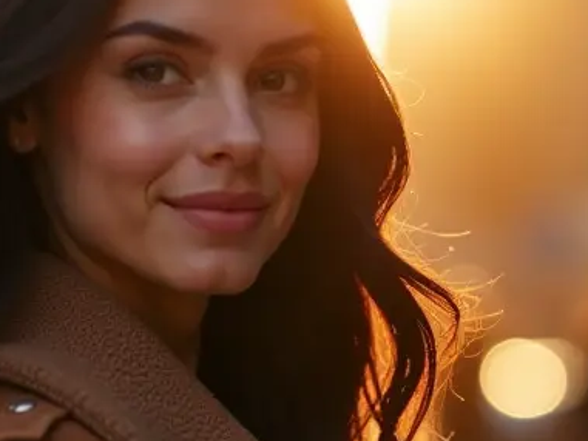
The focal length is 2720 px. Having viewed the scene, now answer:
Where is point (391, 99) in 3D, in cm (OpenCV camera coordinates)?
(10, -12, 277)

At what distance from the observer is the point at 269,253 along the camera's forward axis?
244 cm

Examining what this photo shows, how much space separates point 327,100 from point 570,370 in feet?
104

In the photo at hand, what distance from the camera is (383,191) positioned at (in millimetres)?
2842

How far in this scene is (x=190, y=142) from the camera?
7.70ft

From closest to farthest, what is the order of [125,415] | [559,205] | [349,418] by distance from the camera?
1. [125,415]
2. [349,418]
3. [559,205]

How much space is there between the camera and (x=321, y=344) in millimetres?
2807

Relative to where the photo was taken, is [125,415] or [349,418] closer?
[125,415]

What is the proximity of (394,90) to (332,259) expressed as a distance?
207mm

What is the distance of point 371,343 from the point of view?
287 centimetres

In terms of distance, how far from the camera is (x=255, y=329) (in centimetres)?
278

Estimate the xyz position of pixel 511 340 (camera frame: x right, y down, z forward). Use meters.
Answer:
(2.79, 1.54, 35.10)

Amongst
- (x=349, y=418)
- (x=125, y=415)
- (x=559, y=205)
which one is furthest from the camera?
(x=559, y=205)

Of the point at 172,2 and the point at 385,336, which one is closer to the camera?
the point at 172,2

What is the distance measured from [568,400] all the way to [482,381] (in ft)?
5.30

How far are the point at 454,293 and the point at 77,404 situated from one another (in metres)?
0.99

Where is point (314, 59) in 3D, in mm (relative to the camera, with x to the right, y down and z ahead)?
(18, -146, 2472)

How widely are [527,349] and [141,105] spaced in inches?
1229

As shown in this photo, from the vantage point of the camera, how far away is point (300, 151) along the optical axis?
2441mm

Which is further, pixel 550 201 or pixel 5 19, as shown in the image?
pixel 550 201

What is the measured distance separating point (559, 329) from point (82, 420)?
51.0m

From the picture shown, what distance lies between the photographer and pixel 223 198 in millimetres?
2358

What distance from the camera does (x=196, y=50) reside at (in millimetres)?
2330
